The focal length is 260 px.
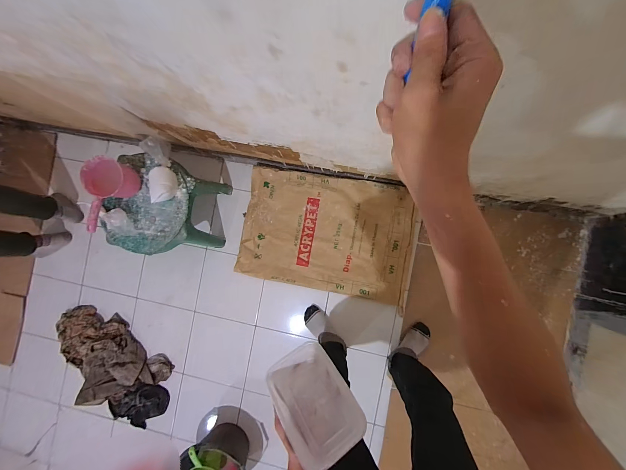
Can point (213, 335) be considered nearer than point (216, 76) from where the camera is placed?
No

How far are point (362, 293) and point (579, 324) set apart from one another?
0.845m

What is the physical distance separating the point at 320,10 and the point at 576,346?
1.442 metres

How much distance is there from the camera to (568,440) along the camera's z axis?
0.225m

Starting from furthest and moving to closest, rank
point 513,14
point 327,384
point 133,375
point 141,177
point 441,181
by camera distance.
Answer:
point 133,375, point 141,177, point 327,384, point 513,14, point 441,181

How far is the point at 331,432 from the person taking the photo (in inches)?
17.84

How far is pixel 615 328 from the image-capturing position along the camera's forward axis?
916 millimetres

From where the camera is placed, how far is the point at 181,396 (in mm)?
1288

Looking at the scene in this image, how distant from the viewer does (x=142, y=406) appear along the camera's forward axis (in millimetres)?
1284

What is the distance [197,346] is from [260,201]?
2.508 ft

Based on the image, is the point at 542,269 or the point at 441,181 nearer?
the point at 441,181

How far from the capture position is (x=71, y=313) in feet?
4.317

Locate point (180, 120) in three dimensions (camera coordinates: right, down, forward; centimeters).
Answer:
(-43.1, -37.0, 85.9)

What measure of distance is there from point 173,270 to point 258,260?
1.452ft

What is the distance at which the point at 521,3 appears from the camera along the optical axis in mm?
270

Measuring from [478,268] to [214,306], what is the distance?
126.5 centimetres

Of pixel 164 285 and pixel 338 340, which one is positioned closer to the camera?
pixel 338 340

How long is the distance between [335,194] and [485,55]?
39.62 inches

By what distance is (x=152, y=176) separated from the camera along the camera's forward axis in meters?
0.972

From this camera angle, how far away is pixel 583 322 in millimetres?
1032

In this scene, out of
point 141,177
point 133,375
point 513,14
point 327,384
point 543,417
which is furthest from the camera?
point 133,375

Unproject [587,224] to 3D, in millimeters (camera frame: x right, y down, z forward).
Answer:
(1122, -45, 1082)

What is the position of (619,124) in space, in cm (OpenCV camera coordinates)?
(52.6, -18.9, 45.4)
